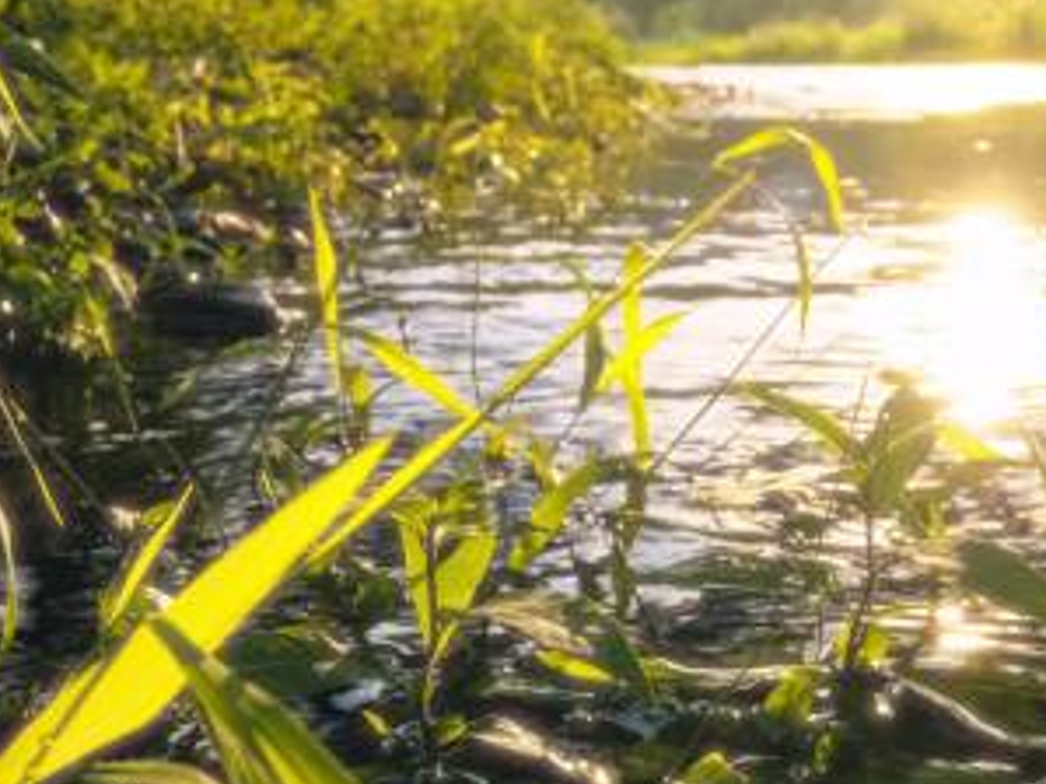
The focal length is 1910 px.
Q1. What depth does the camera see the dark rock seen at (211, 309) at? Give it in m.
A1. Its depth is about 3.07 meters.

